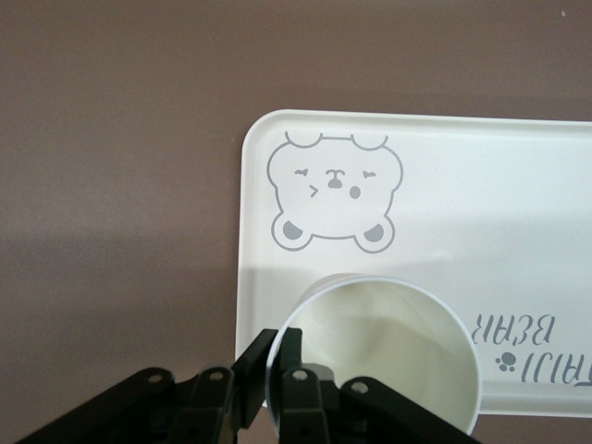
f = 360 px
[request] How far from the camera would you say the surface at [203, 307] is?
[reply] Close to 276 millimeters.
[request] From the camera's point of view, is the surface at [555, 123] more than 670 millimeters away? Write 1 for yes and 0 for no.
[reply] 0
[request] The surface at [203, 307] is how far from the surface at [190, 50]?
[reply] Best guess: 199 millimeters.
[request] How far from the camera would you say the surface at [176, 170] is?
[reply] It's roughly 276 millimeters from the lens.
